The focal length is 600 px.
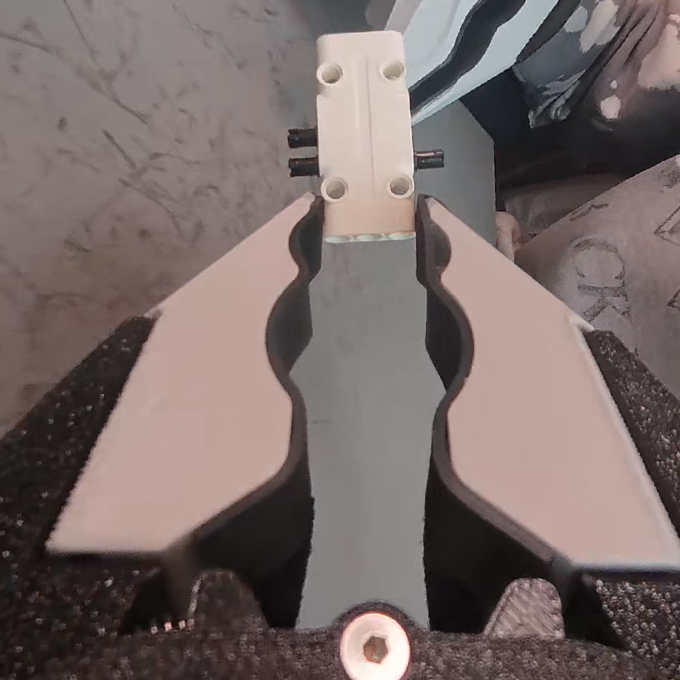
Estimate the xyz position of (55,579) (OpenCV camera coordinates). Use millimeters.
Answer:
(-29, 23, 66)

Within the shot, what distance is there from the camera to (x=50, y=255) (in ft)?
0.413

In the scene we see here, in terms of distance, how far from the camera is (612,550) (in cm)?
6.6

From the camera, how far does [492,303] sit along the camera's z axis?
0.325 feet

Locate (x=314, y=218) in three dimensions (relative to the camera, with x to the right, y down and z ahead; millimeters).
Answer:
(-5, -26, 123)

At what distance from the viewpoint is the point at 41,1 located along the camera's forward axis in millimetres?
131

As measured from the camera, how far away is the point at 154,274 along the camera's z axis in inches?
5.75

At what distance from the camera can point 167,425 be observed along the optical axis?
0.081 metres

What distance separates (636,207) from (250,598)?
0.339m

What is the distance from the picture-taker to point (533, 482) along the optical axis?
7.2 cm

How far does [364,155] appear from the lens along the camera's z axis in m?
0.146

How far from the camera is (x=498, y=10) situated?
178 millimetres

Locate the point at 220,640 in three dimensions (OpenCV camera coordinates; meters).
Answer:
(-0.010, 0.025, 0.057)
